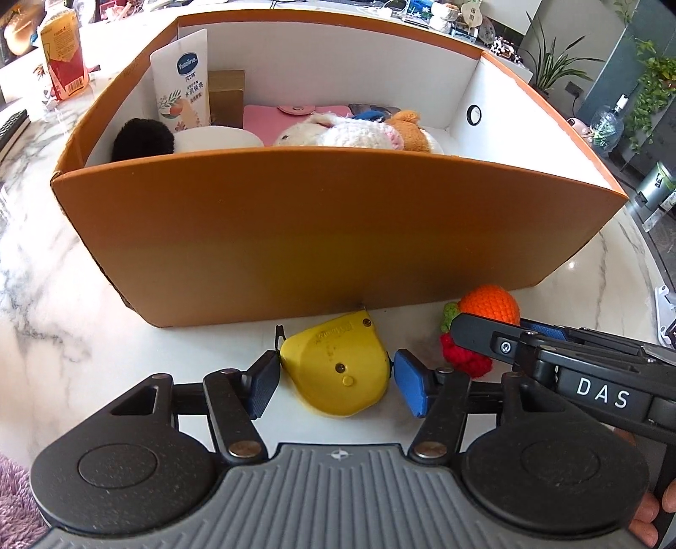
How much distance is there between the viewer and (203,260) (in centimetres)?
11.4

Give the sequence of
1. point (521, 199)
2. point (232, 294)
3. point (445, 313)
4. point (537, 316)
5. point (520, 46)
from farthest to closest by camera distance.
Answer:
point (520, 46) > point (537, 316) > point (445, 313) > point (232, 294) > point (521, 199)

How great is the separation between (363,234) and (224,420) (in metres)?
0.082

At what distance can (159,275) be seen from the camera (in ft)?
0.381

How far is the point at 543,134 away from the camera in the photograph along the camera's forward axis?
0.648ft

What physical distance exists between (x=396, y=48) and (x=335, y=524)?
0.321m

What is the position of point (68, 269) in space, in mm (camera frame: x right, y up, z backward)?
(-193, 9, -163)

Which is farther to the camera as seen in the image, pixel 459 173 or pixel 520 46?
pixel 520 46

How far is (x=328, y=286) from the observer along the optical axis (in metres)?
0.152

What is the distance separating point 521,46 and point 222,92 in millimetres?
2114

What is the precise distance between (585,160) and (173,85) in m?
0.279

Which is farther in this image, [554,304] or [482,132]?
[482,132]

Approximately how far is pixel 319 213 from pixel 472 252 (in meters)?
0.089

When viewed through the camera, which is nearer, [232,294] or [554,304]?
[232,294]

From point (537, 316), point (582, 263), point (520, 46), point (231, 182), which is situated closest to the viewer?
point (231, 182)

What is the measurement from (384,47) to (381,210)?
0.730 ft

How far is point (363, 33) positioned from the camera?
0.691ft

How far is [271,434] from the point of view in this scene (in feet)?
0.479

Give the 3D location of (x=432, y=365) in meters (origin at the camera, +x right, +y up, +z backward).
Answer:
(0.056, -0.050, -0.180)

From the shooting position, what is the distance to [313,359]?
0.144 m

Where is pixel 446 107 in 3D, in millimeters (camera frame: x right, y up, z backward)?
(119, 193, -296)

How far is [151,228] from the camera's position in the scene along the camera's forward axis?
3.62 inches

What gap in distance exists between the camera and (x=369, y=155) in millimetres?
87
